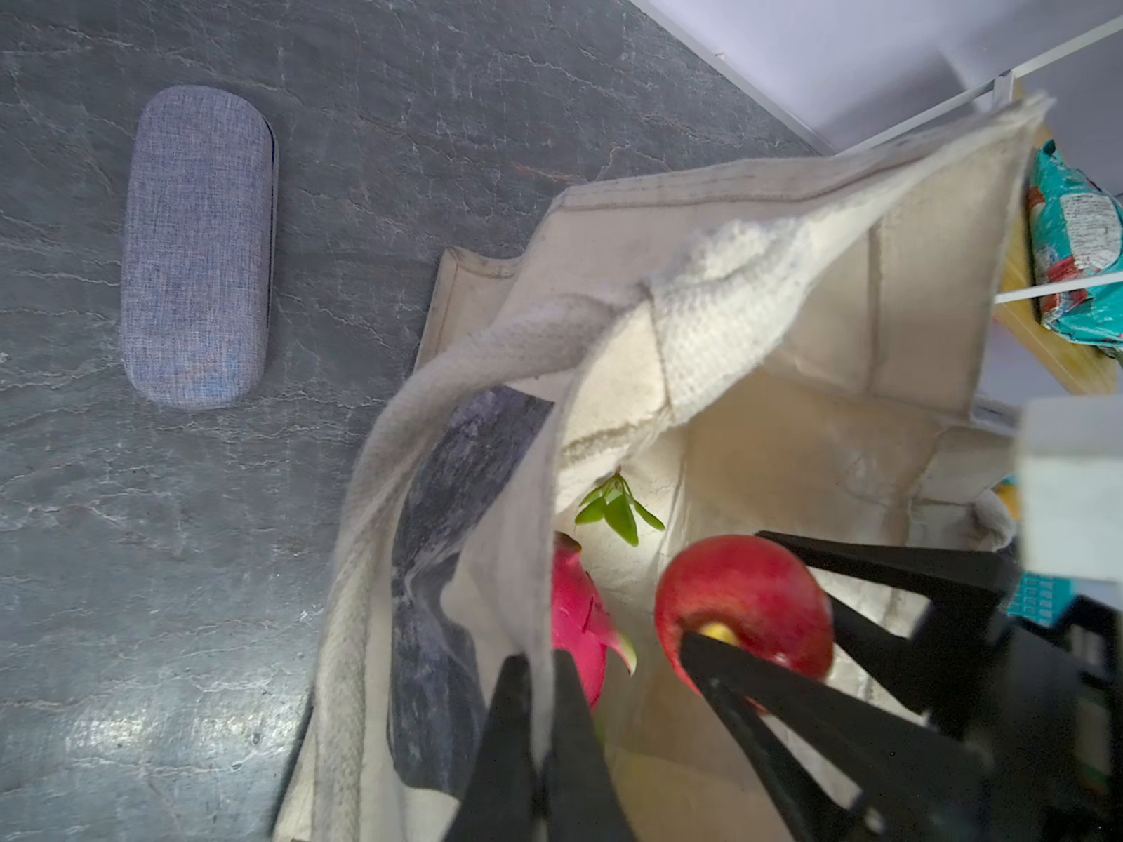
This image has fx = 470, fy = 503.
Give an estimate of the overall length of the oblong grey-blue fabric case. Use m. Digits only.
0.158
Give me the range from the camera to the bag seen at (755,361). Use m. Digits only.
0.091
Give me the depth of the oblong grey-blue fabric case. Use m. Digits only.
0.240
